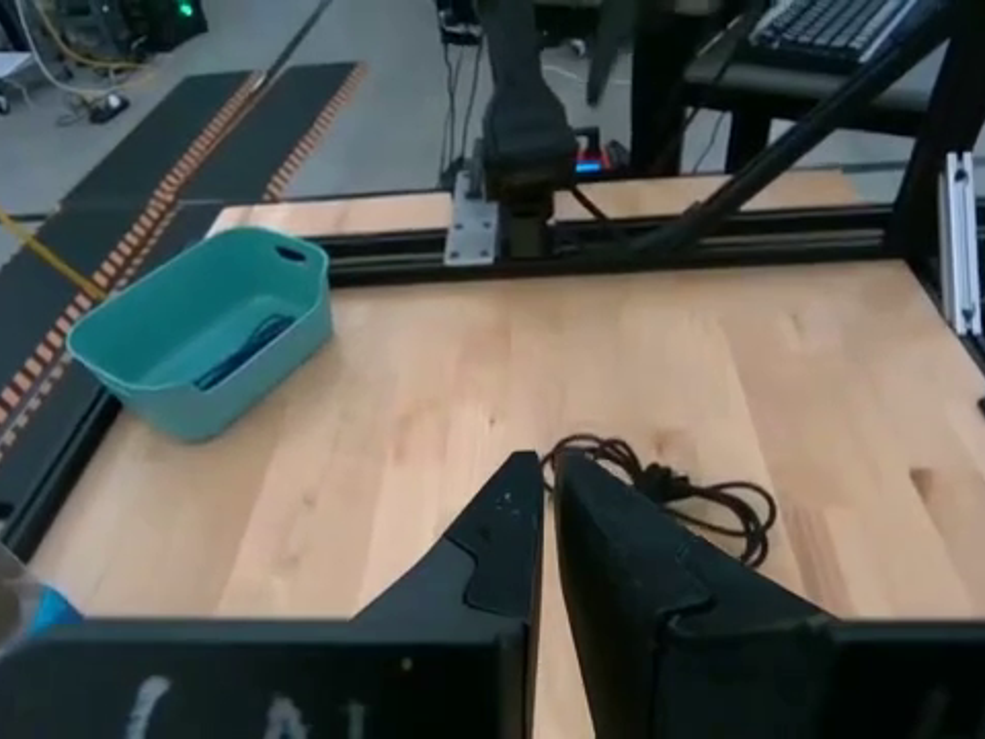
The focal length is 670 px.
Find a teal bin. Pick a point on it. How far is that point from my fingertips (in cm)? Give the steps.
Where the fingertips would meet: pixel (545, 492), depth ≈ 11.0 cm
Teal bin: pixel (152, 339), depth ≈ 60.1 cm
Forward = object depth - fingertip depth = 60.1 - 11.0 = 49.1 cm
Right of the fingertips ≈ -31.0 cm
Down from the fingertips ≈ -5.2 cm
Straight-line distance = √(forward² + right² + down²) = √(49.1² + (-31.0)² + (-5.2)²) = 58.3 cm
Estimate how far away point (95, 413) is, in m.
0.56
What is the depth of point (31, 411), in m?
1.83
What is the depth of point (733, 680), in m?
0.05
